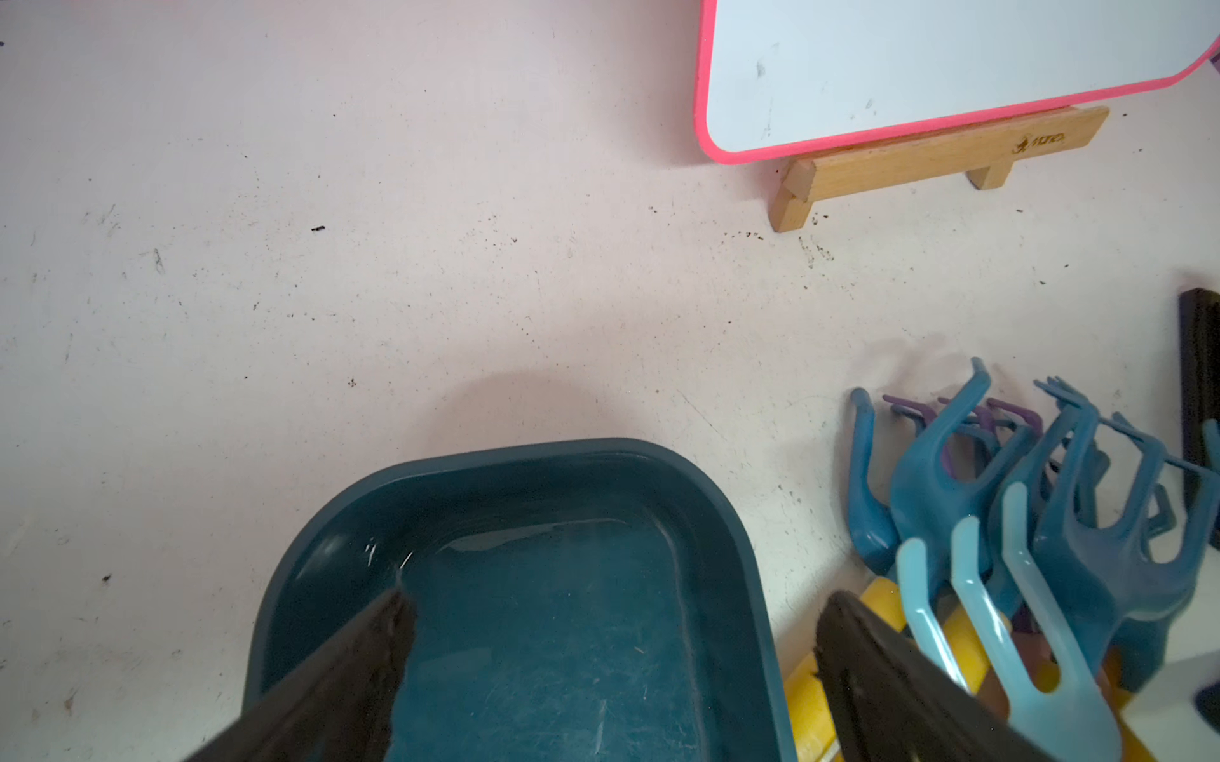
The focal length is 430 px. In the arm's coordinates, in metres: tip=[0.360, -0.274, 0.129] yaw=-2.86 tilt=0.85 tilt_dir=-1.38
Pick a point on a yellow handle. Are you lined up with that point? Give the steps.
Yellow handle: pixel (802, 686)
Spot straight below the gripper: (589, 583)
Error right in the picture ≈ 0.089 m
Error up in the picture ≈ -0.037 m
Picture right, in the arm's axes = (cos(yaw), sin(yaw)) = (cos(-2.86), sin(-2.86)) = (-0.961, -0.278)
Picture up, in the arm's axes = (-sin(yaw), cos(yaw)) = (0.278, -0.961)
Move = error right · picture right + error up · picture up = 0.089 · (-0.961, -0.278) + (-0.037) · (0.278, -0.961) = (-0.096, 0.011) m
Target = tip + move = (0.360, -0.274) + (-0.096, 0.011) = (0.264, -0.263) m
Length of the move = √((-0.096)² + 0.011²) = 0.097 m
Lined up (within 0.02 m)? 0.097 ≥ 0.02, so no
